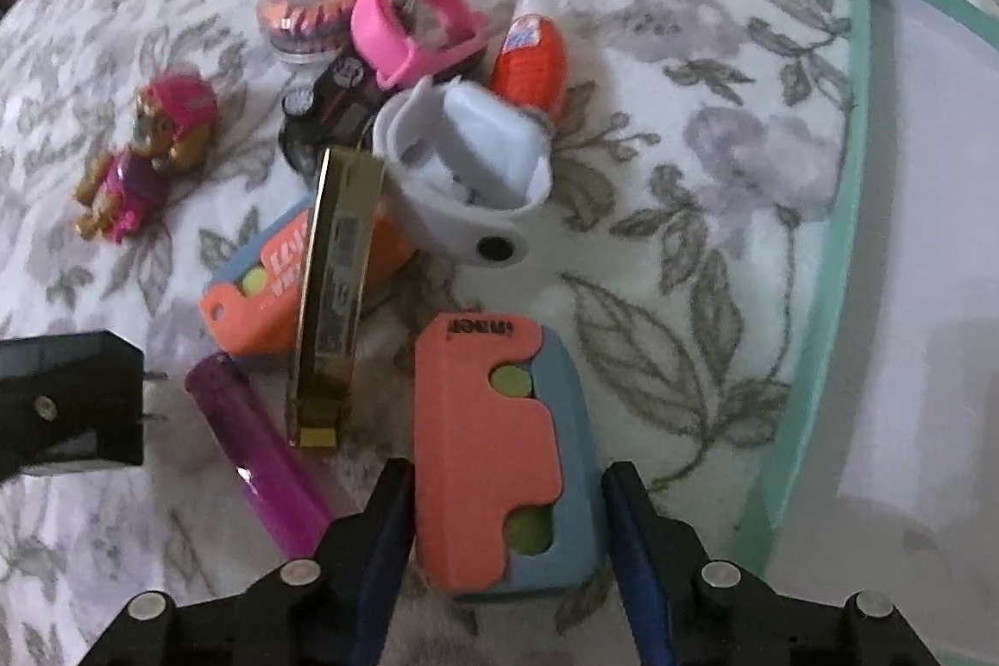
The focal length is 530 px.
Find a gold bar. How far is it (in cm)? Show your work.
Pixel: (335, 296)
Edges: (300, 294), (362, 303)
Apparent size = √((362 − 300)² + (303 − 294)²) = 63 px
Actual size ≈ 1.6 cm
Distance from the camera = focal length × actual size ÷ apparent size = 530 × 1.6 ÷ 63 = 13.5 cm
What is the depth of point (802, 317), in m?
0.147
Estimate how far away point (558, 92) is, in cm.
16.4
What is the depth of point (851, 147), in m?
0.141
